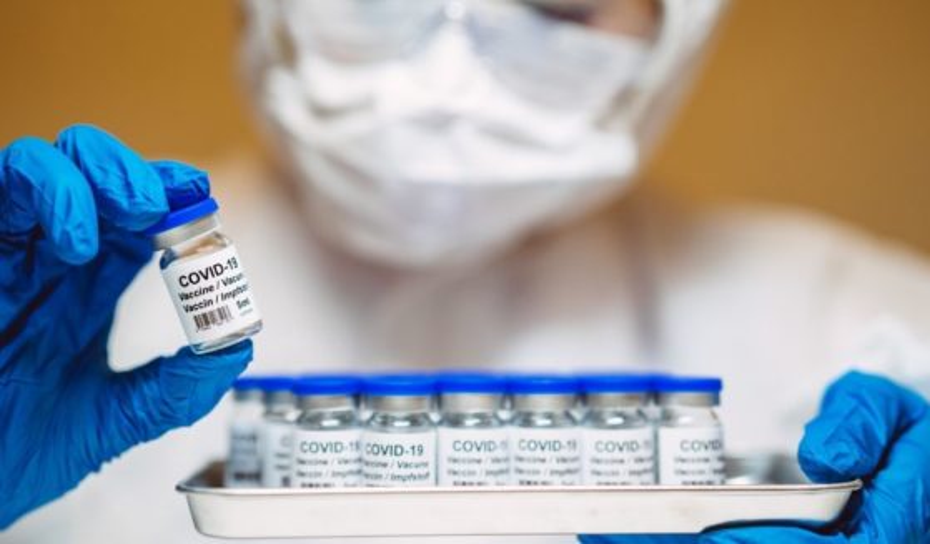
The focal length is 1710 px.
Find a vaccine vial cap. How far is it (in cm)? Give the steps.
Position in the image: (183, 217)
Edges: (145, 232), (217, 203)
Span in pixels = √((217 − 145)² + (232 − 203)²) = 78 px
Physical span ≈ 2.2 cm
Distance from the camera = focal length × physical span ÷ span in pixels = 1710 × 2.2 ÷ 78 = 48.2 cm
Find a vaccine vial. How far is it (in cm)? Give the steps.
Position in the image: (205, 278)
Edges: (182, 208), (230, 345)
Span in pixels = √((230 − 182)² + (345 − 208)²) = 145 px
Physical span ≈ 4.1 cm
Distance from the camera = focal length × physical span ÷ span in pixels = 1710 × 4.1 ÷ 145 = 48.4 cm
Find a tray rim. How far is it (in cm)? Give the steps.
Position in the image: (460, 491)
Edges: (175, 486), (859, 486)
Span in pixels = 859 − 175 = 684 px
Physical span ≈ 19.9 cm
Distance from the camera = focal length × physical span ÷ span in pixels = 1710 × 19.9 ÷ 684 = 49.8 cm
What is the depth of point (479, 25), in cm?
63.6
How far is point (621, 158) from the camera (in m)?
0.654
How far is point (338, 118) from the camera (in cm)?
64.1
